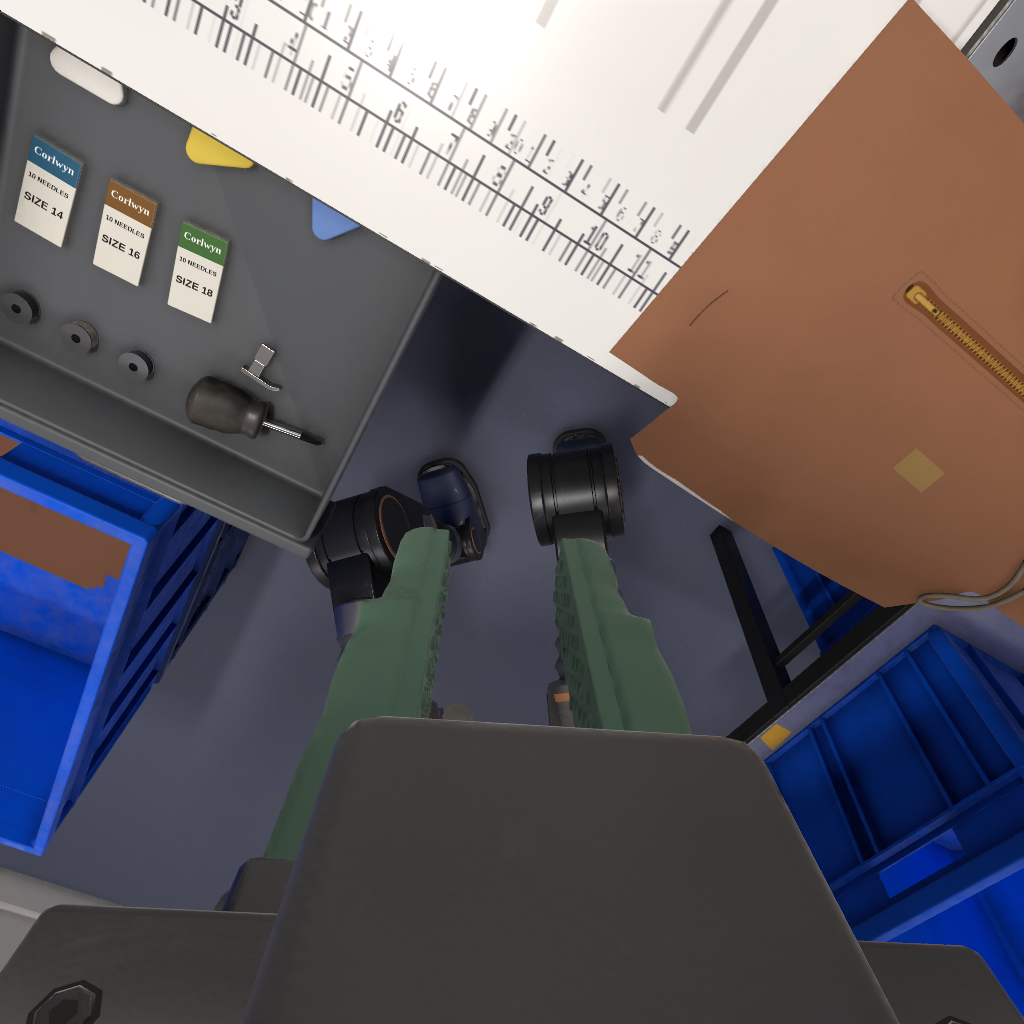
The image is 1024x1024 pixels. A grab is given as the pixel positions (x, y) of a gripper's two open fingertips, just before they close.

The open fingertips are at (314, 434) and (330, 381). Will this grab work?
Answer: No

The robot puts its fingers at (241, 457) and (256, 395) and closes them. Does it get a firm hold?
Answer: No

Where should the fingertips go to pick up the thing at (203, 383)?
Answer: [[232, 440], [254, 370]]

